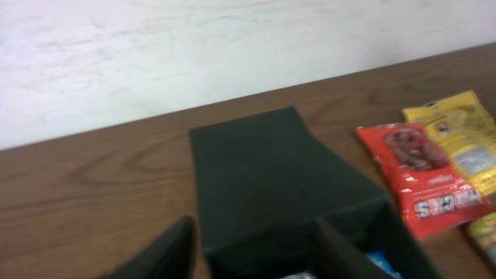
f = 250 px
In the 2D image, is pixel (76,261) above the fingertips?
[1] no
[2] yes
[1] no
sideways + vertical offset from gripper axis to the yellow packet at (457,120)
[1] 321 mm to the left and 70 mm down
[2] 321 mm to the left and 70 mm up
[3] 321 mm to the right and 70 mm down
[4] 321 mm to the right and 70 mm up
[3] 321 mm to the right and 70 mm down
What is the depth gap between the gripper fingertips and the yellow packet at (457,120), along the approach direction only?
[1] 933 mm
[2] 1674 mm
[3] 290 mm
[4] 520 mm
[3] 290 mm
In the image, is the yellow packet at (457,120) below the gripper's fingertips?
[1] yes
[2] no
[2] no
